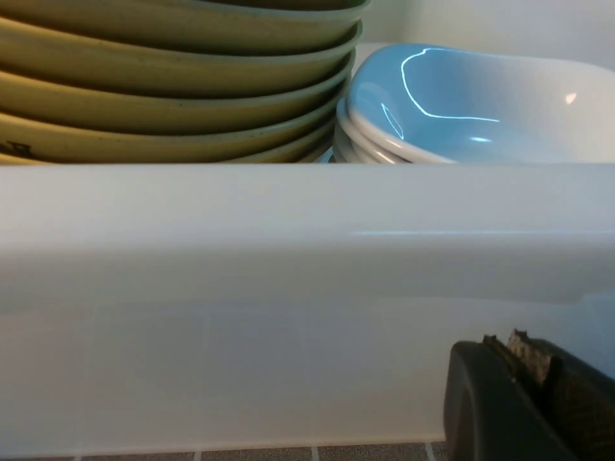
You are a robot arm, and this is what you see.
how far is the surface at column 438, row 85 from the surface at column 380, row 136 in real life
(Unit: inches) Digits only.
3.2
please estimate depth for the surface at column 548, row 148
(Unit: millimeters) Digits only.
270
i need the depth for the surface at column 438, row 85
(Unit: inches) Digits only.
11.0
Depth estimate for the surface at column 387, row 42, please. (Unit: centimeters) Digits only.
60.8
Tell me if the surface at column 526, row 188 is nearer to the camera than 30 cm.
yep
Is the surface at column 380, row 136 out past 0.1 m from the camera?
yep
